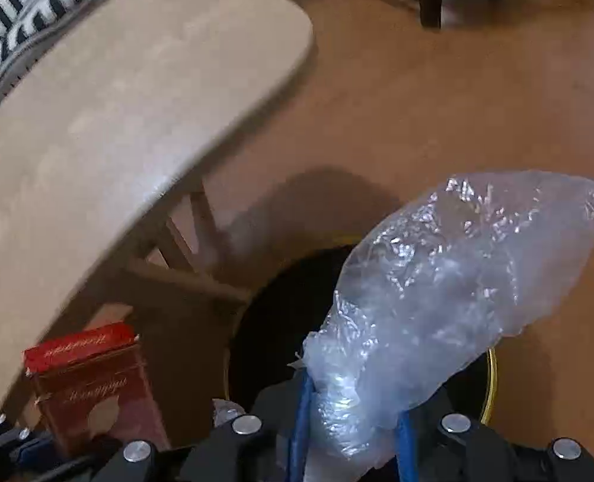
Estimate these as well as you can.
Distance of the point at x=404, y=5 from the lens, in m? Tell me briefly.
Seen from the camera, the point at x=404, y=5 lies at a depth of 0.89 m.
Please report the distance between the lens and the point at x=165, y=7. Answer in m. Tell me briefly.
In this image, the depth of the point at x=165, y=7 is roughly 0.31 m.
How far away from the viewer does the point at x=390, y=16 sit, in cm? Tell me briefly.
The distance between the lens and the point at x=390, y=16 is 87 cm.
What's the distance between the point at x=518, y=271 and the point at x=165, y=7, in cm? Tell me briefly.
Straight-line distance, the point at x=518, y=271 to the point at x=165, y=7: 40 cm.
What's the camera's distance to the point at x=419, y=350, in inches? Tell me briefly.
The camera is separated from the point at x=419, y=350 by 3 in.
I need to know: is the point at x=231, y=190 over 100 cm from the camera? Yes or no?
No.
